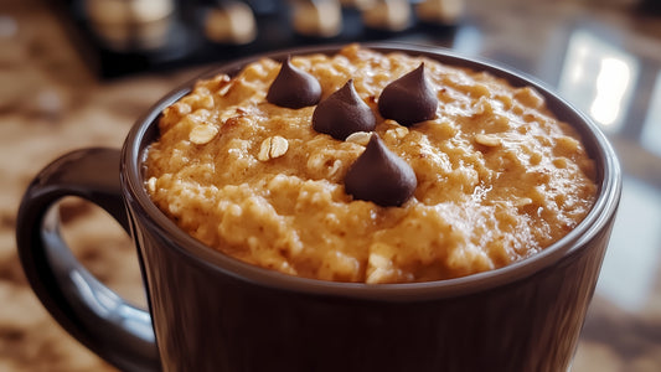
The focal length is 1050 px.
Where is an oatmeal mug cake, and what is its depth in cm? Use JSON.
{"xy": [368, 168], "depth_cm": 18.1}
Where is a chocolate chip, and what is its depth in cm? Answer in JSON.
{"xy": [381, 176], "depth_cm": 18.0}
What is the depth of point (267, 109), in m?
0.215
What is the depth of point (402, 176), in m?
0.182
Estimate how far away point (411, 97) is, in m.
0.201
